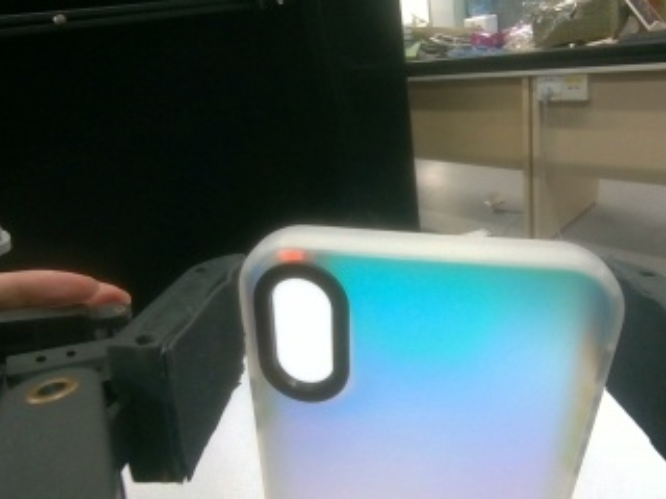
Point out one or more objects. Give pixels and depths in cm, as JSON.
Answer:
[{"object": "phone case", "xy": [433, 364], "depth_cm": 8.1}]

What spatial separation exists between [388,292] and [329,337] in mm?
14

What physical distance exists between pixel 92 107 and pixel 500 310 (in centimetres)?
122.6

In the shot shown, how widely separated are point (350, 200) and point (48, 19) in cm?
96.1

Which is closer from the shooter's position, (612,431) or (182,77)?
(612,431)

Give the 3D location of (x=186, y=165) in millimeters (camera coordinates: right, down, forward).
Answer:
(-391, -227, 1260)

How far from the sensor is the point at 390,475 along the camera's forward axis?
9.1 cm

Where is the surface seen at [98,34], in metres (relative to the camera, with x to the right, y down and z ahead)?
(-0.535, -0.496, 1.089)

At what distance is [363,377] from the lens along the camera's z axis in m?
0.084

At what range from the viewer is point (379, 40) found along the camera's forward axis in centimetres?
129.9

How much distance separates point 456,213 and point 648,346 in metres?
2.209

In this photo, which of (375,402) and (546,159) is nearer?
(375,402)

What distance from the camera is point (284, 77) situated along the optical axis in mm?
1404

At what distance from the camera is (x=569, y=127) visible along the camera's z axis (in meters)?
1.448

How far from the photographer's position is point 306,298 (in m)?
0.080

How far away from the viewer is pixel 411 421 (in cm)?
8.6

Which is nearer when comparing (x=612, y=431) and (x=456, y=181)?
(x=612, y=431)

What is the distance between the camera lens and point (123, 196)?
46.04 inches
